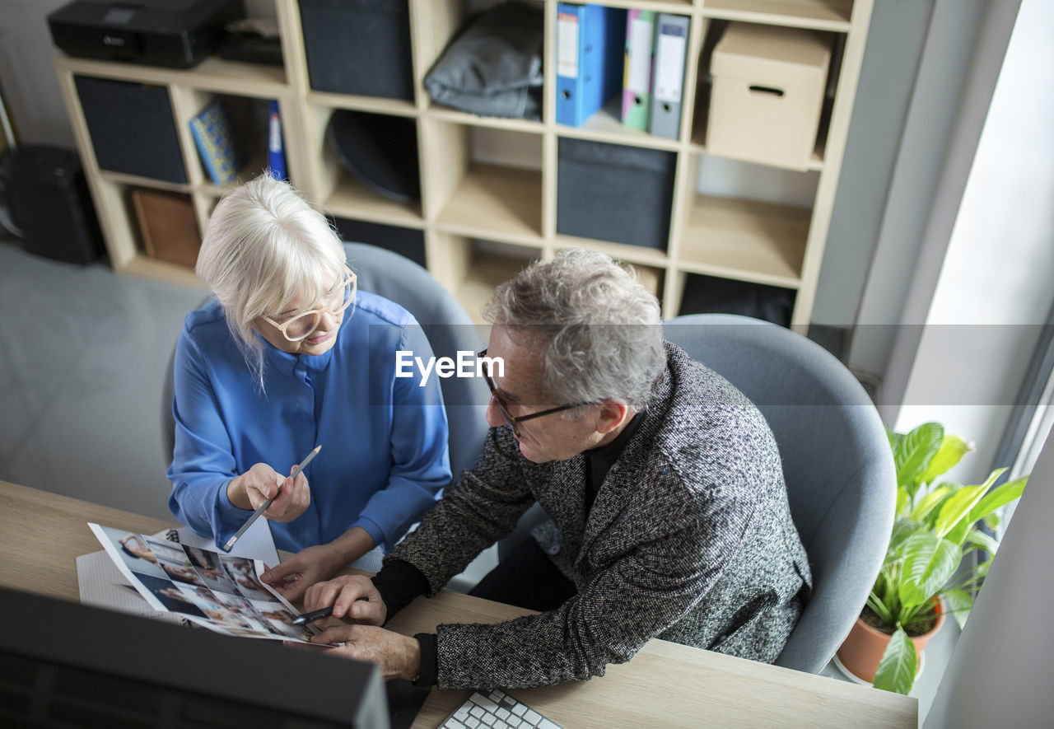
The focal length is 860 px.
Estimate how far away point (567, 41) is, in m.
2.396
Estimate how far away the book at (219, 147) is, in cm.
307.6
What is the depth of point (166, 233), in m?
3.299
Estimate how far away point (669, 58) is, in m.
2.367
